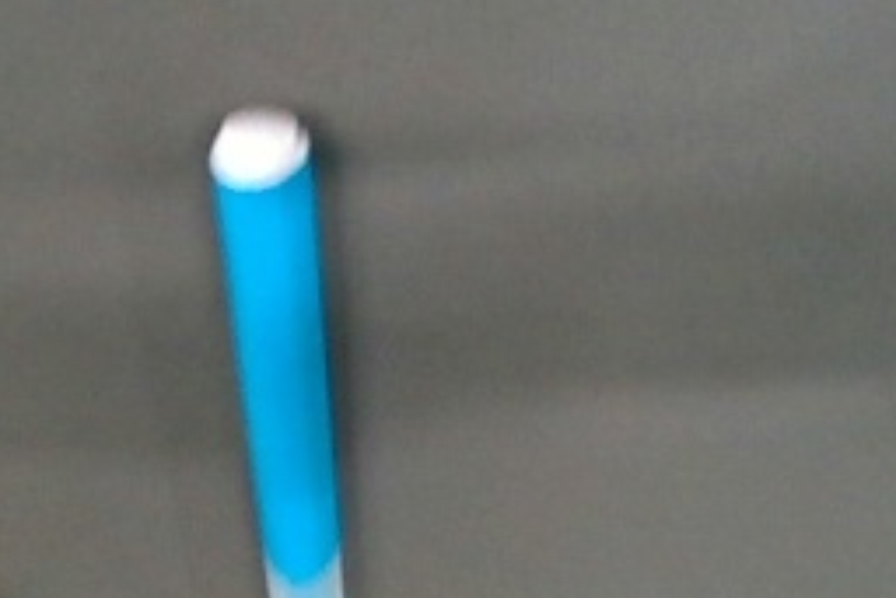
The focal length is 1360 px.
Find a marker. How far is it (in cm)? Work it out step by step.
Position in the image: (281, 393)
Endpoints: (244, 410), (334, 397)
Size in the image = √((334 - 244)² + (410 - 397)²) = 91 px
Real size ≈ 1.6 cm
Depth = focal length · real size / size in the image = 1360 · 1.6 / 91 = 23.9 cm
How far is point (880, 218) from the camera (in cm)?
21.8
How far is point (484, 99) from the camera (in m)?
0.212
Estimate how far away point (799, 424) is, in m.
0.246
